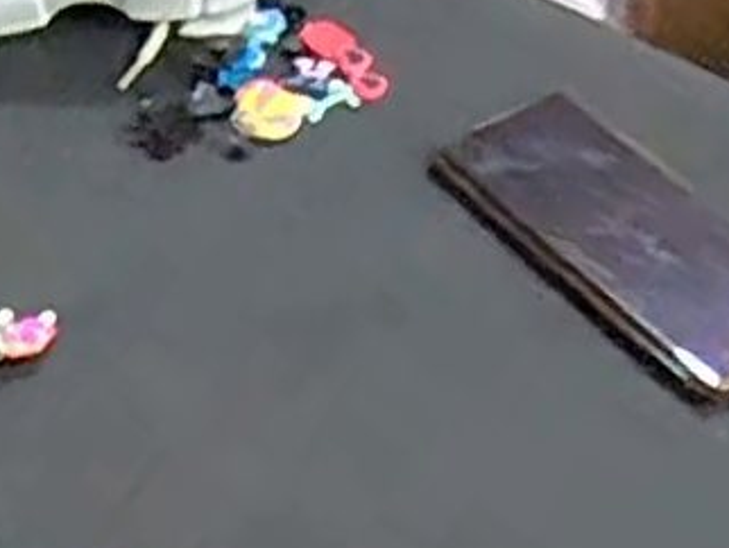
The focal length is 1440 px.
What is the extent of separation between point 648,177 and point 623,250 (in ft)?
0.140

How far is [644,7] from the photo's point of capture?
7.047ft

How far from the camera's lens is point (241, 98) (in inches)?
24.24

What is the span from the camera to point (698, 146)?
0.599 meters

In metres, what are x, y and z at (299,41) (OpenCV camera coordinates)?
(-0.029, -0.106, 0.651)

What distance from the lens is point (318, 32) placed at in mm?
652

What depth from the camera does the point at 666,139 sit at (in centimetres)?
60.7

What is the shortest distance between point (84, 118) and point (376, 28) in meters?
0.138

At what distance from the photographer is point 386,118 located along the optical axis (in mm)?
632

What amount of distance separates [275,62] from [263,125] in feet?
0.148

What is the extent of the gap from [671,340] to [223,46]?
0.803ft

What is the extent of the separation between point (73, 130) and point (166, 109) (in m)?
0.041

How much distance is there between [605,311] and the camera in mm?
543

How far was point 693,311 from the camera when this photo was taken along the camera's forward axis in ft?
1.771

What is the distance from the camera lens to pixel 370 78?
63.4 centimetres

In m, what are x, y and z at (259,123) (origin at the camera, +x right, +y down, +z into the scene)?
(-0.045, -0.064, 0.612)

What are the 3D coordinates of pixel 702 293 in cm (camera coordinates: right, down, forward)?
(12.4, 0.7, 54.4)

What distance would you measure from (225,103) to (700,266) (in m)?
0.207
